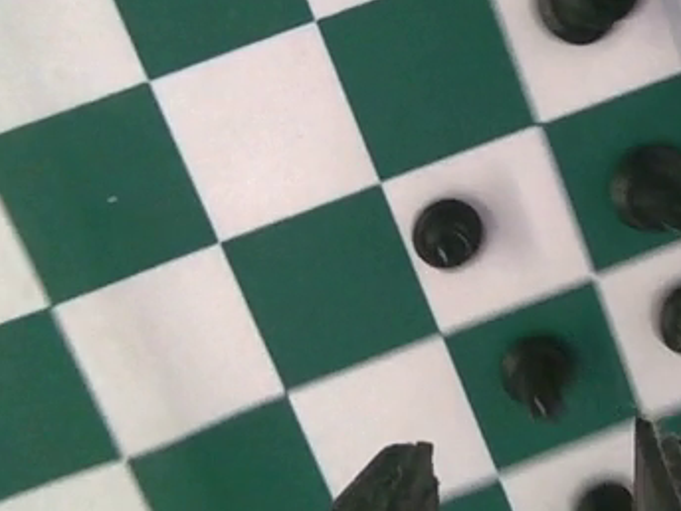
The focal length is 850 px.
Estimate the true distance between the spot at pixel (537, 371) and the spot at pixel (99, 444). I get 98 millimeters.
Which is farther out, the spot at pixel (537, 371) or the spot at pixel (590, 22)? The spot at pixel (537, 371), by depth.
How far from the camera would you say the spot at pixel (189, 476) is? I'd estimate 208 millimeters.
The spot at pixel (480, 345) is how far from the camera? Looks like 194 millimeters.
